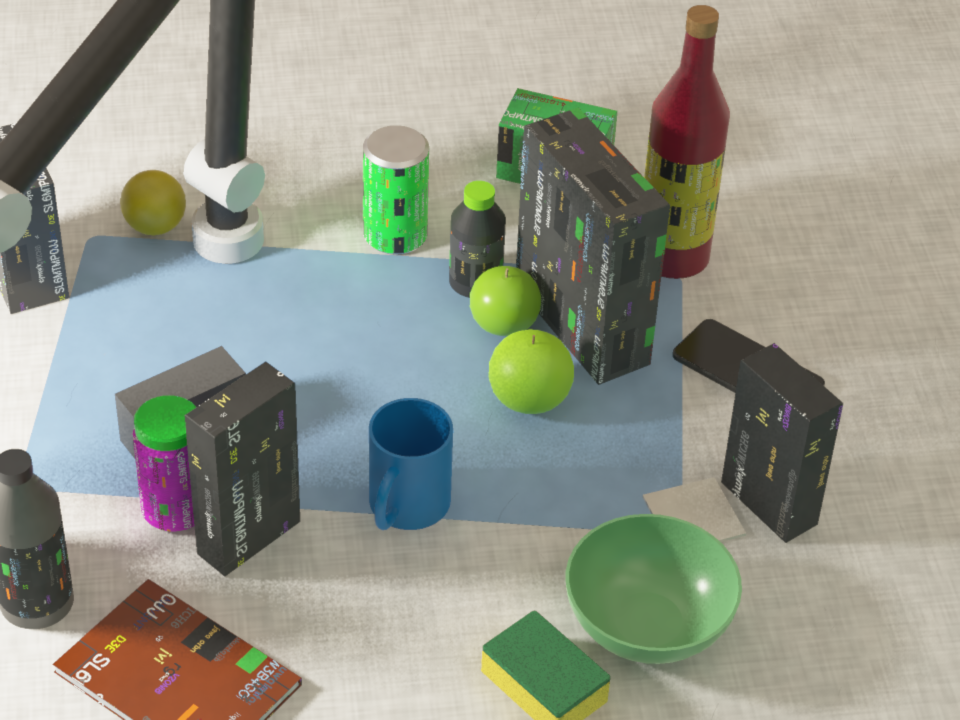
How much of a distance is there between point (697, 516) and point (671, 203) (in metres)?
0.34

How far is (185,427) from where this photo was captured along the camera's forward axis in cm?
193.2

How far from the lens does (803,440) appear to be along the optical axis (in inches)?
75.89

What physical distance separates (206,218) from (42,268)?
0.18 metres

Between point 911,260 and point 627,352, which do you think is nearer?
point 627,352

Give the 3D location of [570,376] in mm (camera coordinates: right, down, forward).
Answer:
(85, 15, 2096)

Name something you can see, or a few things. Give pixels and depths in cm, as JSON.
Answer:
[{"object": "box", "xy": [591, 243], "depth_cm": 206.4}, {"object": "bottle", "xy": [475, 237], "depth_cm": 218.0}]

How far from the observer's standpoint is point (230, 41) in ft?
6.88

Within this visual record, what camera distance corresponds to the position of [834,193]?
2.37 m

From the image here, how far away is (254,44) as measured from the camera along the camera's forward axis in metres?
2.52

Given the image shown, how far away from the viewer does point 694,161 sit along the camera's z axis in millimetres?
2159

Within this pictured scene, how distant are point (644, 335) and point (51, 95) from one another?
62.0cm

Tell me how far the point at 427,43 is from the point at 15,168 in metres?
0.81

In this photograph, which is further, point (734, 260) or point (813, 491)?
point (734, 260)

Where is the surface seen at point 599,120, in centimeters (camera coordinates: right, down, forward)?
(12.5, -25.0, 232.6)

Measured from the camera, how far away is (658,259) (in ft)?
6.81

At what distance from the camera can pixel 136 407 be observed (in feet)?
6.66

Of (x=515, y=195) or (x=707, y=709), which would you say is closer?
(x=707, y=709)
